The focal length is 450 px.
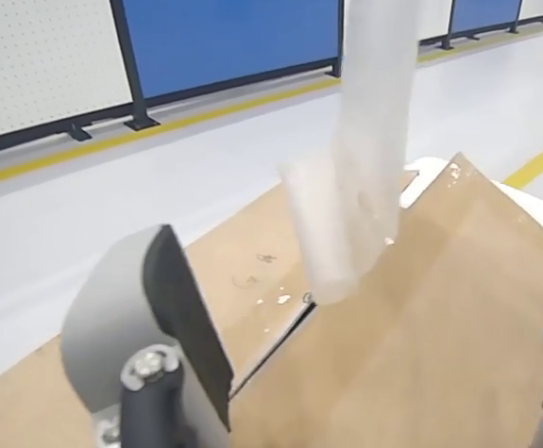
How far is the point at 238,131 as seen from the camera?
94.75 inches

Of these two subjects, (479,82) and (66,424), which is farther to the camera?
(479,82)

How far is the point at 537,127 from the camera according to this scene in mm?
2443

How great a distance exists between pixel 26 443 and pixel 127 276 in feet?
0.485

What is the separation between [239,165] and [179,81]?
77.8 centimetres

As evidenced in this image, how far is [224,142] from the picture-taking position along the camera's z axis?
2286 millimetres

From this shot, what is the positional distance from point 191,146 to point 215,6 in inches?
31.80

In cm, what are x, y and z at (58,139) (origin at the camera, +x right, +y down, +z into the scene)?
(-96.7, -38.7, 233.1)

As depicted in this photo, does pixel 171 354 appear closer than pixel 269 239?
Yes

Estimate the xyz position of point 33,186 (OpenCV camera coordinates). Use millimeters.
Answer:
(-886, -139, 1918)

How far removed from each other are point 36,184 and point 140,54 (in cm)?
85.9

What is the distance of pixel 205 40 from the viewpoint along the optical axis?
2554 mm

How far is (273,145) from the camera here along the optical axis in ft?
7.469

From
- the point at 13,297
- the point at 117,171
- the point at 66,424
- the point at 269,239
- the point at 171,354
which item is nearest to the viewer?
the point at 171,354

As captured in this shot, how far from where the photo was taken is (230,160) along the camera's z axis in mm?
2132

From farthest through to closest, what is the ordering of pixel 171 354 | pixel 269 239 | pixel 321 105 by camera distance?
pixel 321 105 → pixel 269 239 → pixel 171 354

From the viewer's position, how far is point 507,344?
210 millimetres

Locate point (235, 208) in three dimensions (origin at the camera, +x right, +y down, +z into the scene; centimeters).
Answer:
(-13.0, -5.7, 178.2)

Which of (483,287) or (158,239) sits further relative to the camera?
(483,287)

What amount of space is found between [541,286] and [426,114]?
2.632m

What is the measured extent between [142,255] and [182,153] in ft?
7.043

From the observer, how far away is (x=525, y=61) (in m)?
3.512

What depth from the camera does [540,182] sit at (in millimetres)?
1938
